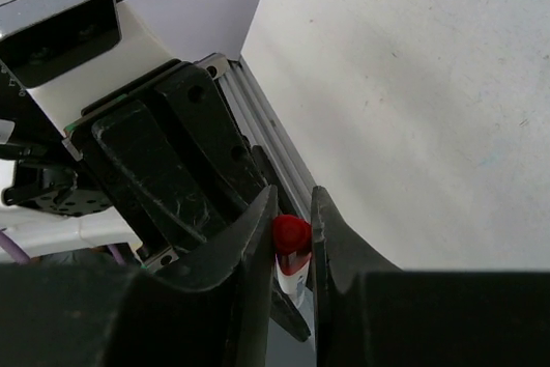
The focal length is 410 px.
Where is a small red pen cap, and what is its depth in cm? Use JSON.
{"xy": [290, 231], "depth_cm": 11.9}
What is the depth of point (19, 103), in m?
0.201
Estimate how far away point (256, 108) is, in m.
0.635
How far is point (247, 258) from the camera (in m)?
0.083
